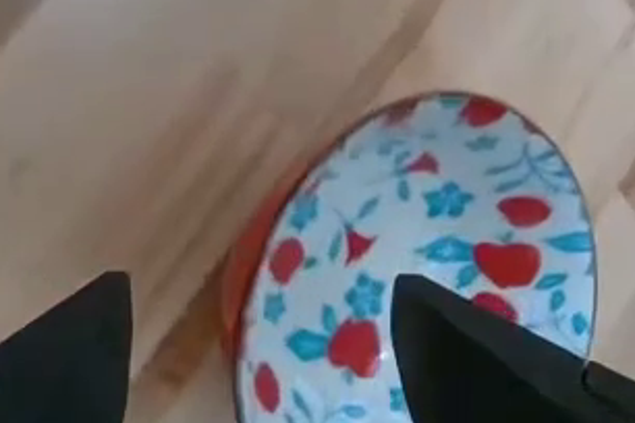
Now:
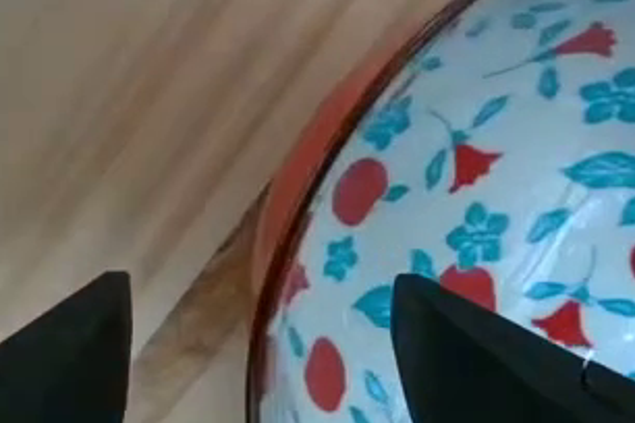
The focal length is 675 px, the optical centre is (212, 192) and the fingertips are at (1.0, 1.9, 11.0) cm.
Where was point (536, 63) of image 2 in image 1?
[394, 177]
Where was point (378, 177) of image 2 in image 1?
[298, 251]
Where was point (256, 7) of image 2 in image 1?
[218, 138]
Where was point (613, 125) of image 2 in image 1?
[444, 219]
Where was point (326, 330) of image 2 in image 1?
[266, 358]
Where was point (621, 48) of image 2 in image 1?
[443, 168]
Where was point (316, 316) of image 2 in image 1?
[260, 346]
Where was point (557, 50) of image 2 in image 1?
[406, 169]
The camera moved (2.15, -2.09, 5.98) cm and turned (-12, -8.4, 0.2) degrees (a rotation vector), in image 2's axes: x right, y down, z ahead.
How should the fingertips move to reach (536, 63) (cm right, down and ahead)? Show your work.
Same point in image 1: (394, 177)
Lens distortion: small
Without the rotation = (394, 177) rotated by (12, 8.4, -0.2) degrees = (512, 27)
Disparity in y = 27 − 63 = -36 px
Pixels from centre = 27 − 192 = -165 px
Depth = (focal length × move down − pixels from centre × move ahead) ÷ disparity = (675 × (-2.09) − (-165) × 5.98) ÷ (-36) = (-1410.75 − (-986.7)) ÷ (-36) = -424.05 ÷ (-36) = 11.8 cm
Right of the camera = (x − centre x) × depth ÷ focal length = (536 − 212) × 11.8 ÷ 675 = 5.7 cm
Down from the camera = (y − centre y) × depth ÷ focal length = (63 − 192) × 11.8 ÷ 675 = -2.3 cm
Offset = (right, down, depth) − fingertips = (5.7, -2.3, 11.8) − (1.0, 1.9, 11.0) = (4.7, -4.2, 0.8) cm
Between the fingers? no
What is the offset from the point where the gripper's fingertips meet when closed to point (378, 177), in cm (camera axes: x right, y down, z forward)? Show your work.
Same point in image 1: (298, 251)
Lens distortion: small
Without the rotation = (298, 251) rotated by (12, 8.4, -0.2) degrees = (402, 108)
Disparity in y = 108 − 177 = -69 px
Pixels from centre = 108 − 192 = -84 px
Depth = (focal length × move down − pixels from centre × move ahead) ÷ disparity = (675 × (-2.09) − (-84) × 5.98) ÷ (-69) = (-1410.75 − (-502.32)) ÷ (-69) = -908.43 ÷ (-69) = 13.2 cm
Right of the camera = (x − centre x) × depth ÷ focal length = (378 − 212) × 13.2 ÷ 675 = 3.2 cm
Down from the camera = (y − centre y) × depth ÷ focal length = (177 − 192) × 13.2 ÷ 675 = -0.3 cm
Offset = (right, down, depth) − fingertips = (3.2, -0.3, 13.2) − (1.0, 1.9, 11.0) = (2.2, -2.2, 2.2) cm
Between the fingers? no
